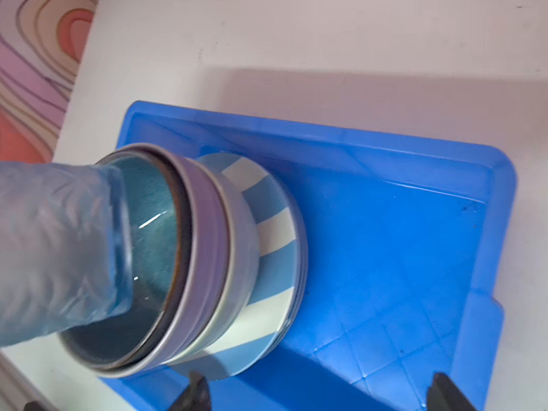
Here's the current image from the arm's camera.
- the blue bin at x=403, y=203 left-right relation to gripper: right
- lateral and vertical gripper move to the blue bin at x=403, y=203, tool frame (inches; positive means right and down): 3, 2
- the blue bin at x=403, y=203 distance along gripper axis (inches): 8
